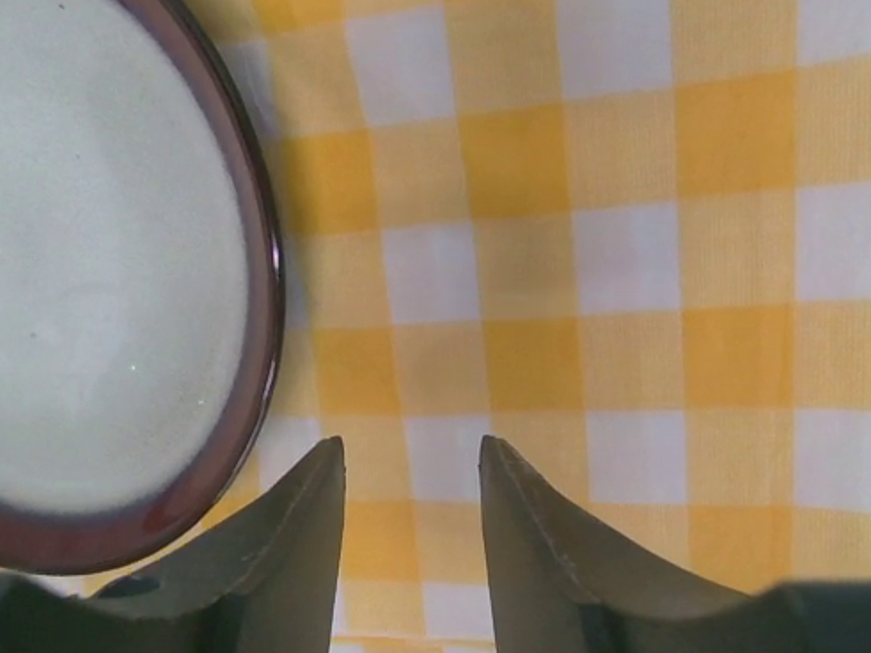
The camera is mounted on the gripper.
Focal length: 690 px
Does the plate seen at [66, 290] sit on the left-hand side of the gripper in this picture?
yes
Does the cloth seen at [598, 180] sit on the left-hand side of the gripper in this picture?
no
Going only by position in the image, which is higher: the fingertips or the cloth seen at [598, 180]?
the cloth seen at [598, 180]
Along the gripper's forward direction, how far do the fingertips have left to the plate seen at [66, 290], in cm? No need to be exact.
7 centimetres
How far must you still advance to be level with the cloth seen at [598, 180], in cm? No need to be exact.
6 centimetres
